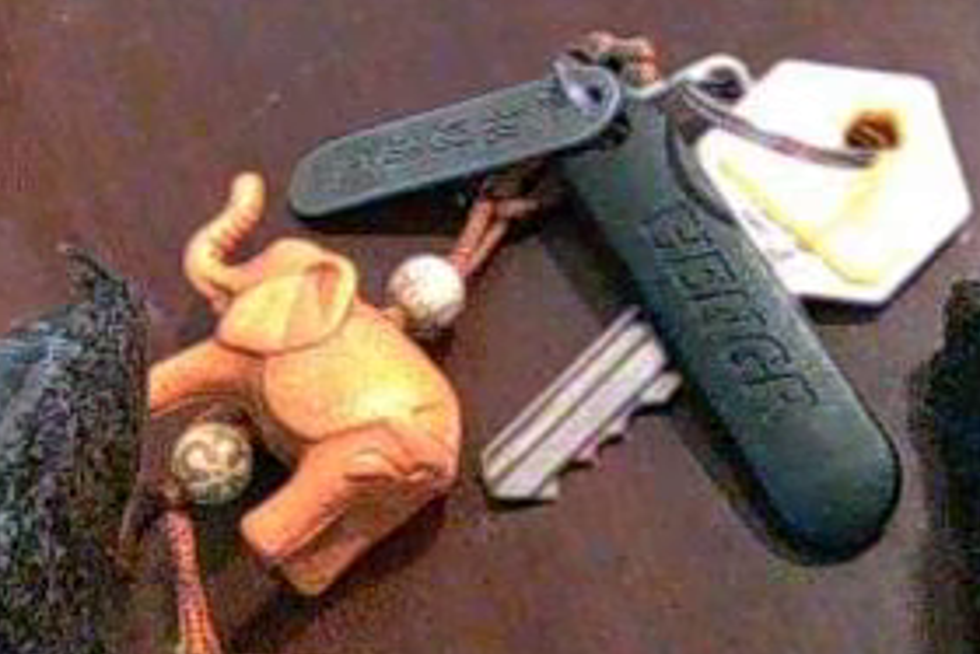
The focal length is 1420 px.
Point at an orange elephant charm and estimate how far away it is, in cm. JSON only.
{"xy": [327, 368], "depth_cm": 11.3}
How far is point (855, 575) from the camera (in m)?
0.105
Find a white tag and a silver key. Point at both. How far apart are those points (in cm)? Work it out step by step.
White tag: pixel (845, 236), depth ≈ 11.8 cm
Silver key: pixel (621, 375), depth ≈ 11.6 cm
Offset across the image ≈ 2.2 cm
Depth offset = 11.8 - 11.6 = 0.2 cm
Straight-line distance = √(offset across the image² + depth offset²) = √(2.2² + 0.2²) = 2.2 cm
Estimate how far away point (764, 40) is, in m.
0.130
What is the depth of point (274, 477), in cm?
12.1
